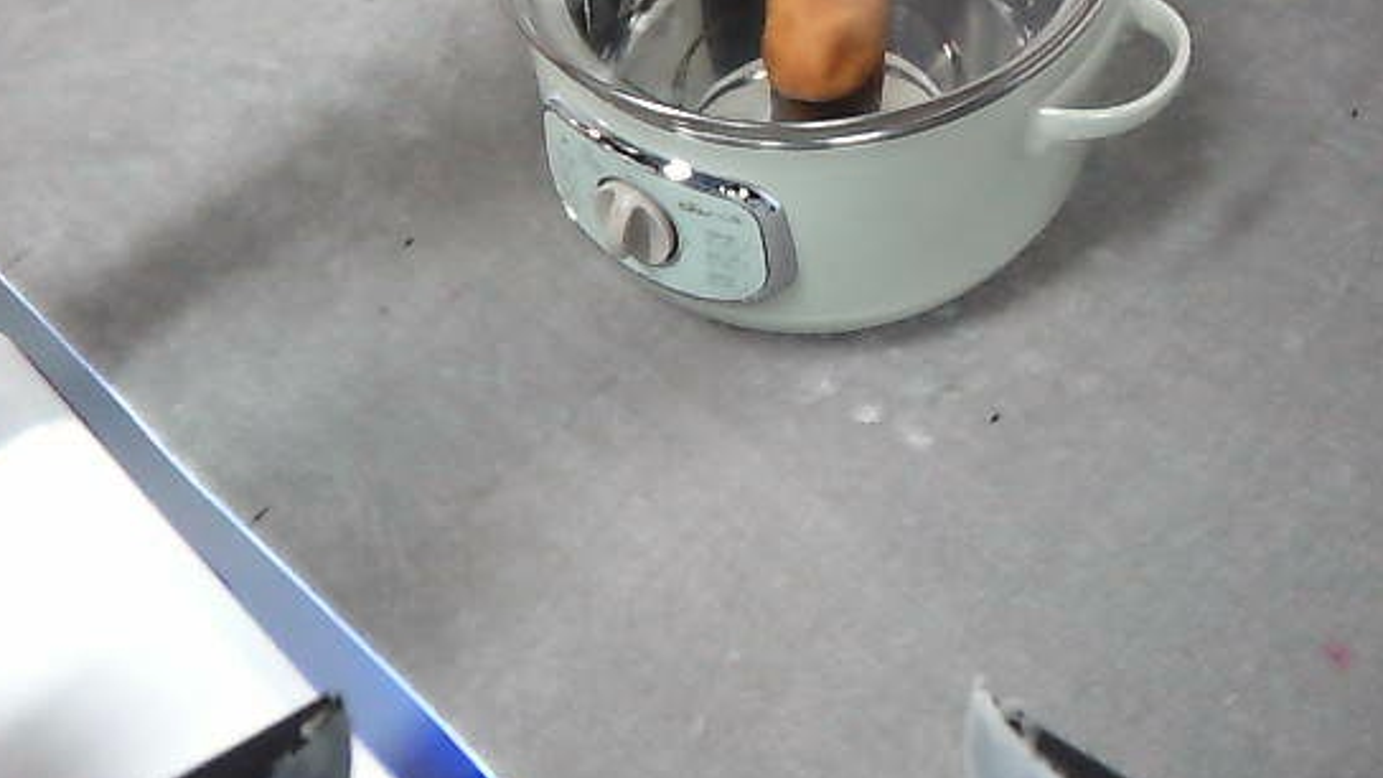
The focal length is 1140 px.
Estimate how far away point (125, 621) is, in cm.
50.4
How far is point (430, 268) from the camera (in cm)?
56.6
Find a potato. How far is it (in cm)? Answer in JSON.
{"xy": [830, 1], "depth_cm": 47.3}
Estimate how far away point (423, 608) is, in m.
0.486
